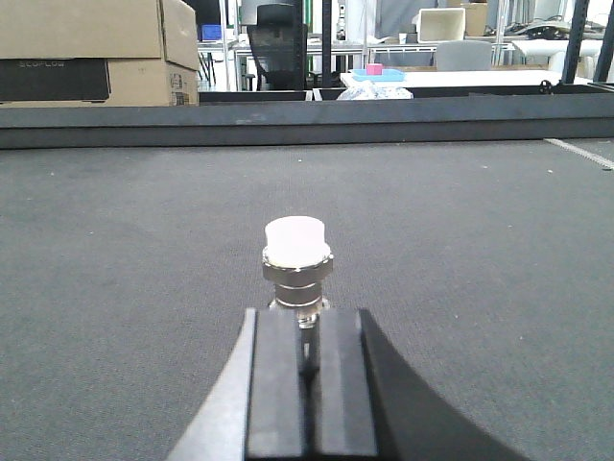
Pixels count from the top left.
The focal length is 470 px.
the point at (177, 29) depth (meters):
0.97
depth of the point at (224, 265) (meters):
0.48
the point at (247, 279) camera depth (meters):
0.45
